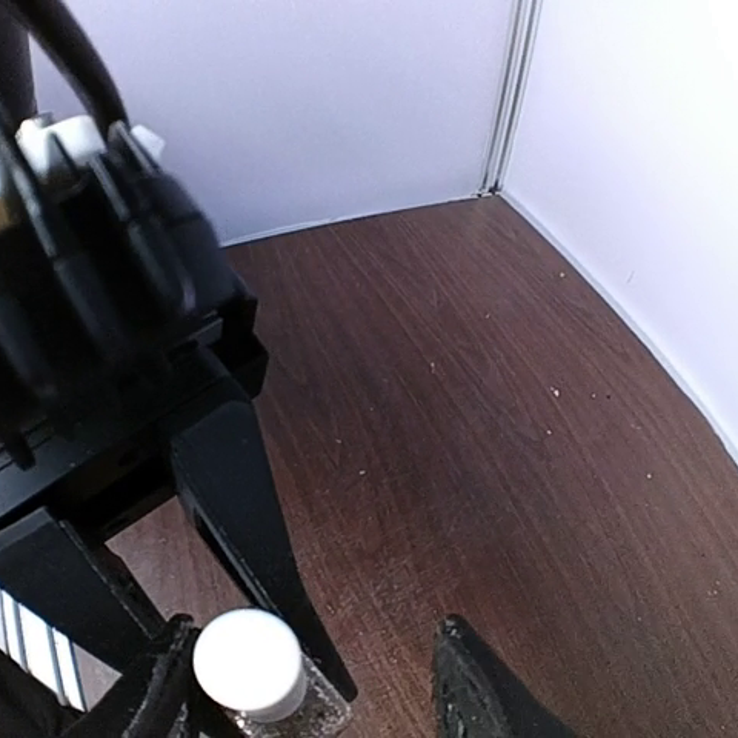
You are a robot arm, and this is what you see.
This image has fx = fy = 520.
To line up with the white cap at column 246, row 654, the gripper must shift left.
